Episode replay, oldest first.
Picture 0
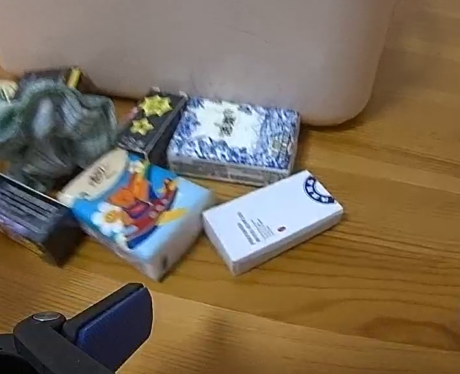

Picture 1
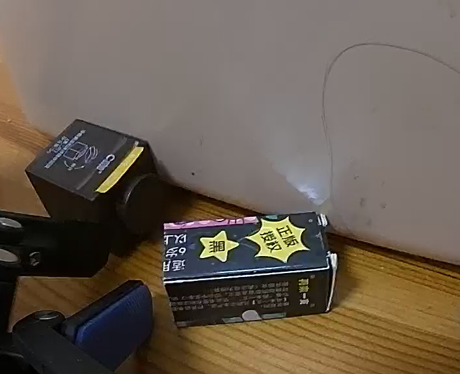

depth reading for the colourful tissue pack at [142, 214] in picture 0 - 22.0 cm.
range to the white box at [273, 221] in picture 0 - 22.4 cm.
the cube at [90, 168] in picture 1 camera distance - 17.0 cm.
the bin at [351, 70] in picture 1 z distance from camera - 11.3 cm.
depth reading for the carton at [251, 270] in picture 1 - 14.1 cm.
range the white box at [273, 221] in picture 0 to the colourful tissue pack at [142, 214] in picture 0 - 6.0 cm.
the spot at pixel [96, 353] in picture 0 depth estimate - 10.1 cm.
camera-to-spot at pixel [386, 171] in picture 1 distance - 13.1 cm.
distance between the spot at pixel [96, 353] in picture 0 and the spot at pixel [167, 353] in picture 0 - 10.1 cm.
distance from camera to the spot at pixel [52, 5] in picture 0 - 25.8 cm.
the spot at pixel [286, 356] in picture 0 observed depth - 19.4 cm.
